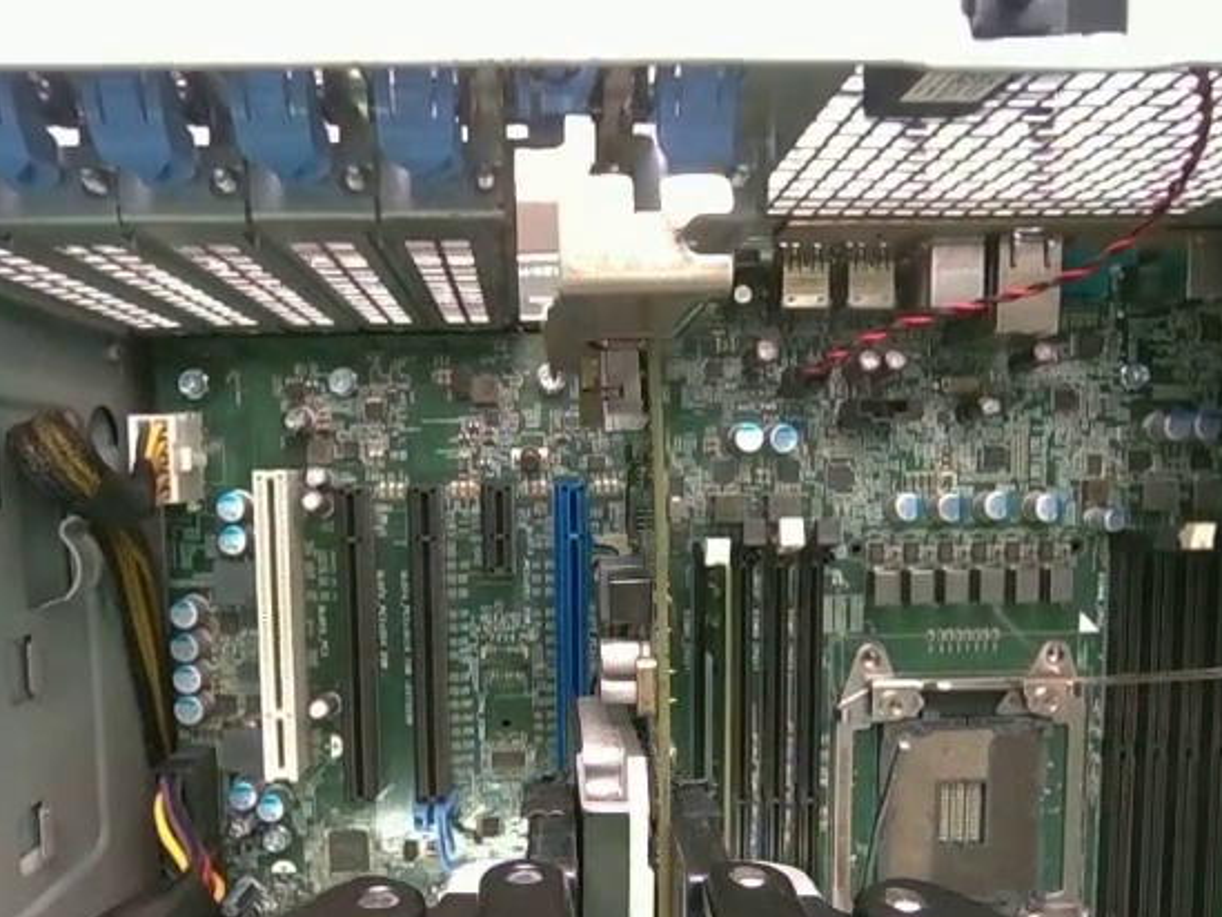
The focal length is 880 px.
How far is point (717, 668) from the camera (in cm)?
24.8
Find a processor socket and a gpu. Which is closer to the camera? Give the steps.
Processor socket: at (969, 782), depth ≈ 25.9 cm
Gpu: at (611, 891), depth ≈ 13.2 cm
Compare the depths: 13.2 < 25.9
Closer to the camera: gpu
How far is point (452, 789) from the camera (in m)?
0.254
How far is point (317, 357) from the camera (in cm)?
24.5
